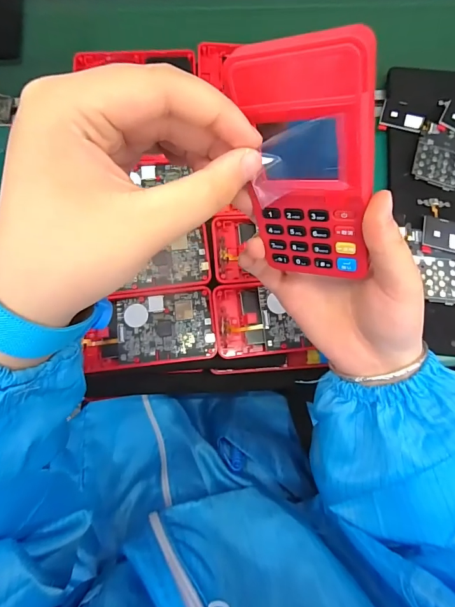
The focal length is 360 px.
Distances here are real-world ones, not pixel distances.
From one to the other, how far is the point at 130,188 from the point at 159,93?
3.5cm

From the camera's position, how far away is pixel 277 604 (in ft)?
0.752

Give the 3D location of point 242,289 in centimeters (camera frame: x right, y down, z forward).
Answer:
(1.3, -1.3, 31.7)

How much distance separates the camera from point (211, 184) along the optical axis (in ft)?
0.453

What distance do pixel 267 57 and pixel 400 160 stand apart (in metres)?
0.335

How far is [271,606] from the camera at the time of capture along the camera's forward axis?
0.229 metres

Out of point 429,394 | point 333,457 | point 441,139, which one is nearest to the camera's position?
point 429,394

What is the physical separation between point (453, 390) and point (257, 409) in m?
0.255

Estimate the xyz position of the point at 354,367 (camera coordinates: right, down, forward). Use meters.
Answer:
(0.082, 0.040, 0.235)

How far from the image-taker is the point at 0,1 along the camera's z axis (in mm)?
469

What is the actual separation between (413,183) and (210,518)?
0.393m

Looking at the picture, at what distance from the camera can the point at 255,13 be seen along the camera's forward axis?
61.1 cm

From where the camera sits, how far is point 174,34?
573mm

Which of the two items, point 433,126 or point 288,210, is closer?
point 288,210

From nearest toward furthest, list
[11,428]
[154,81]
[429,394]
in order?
[154,81]
[11,428]
[429,394]

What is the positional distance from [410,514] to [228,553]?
0.414 feet

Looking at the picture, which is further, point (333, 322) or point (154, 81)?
point (333, 322)

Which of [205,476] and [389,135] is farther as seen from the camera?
[389,135]

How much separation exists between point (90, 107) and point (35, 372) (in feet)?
0.377

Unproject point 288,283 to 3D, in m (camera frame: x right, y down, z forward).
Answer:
(0.042, -0.015, 0.248)

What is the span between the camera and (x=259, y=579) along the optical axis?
24.6 cm

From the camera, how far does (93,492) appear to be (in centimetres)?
40.4

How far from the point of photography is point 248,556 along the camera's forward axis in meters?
0.262
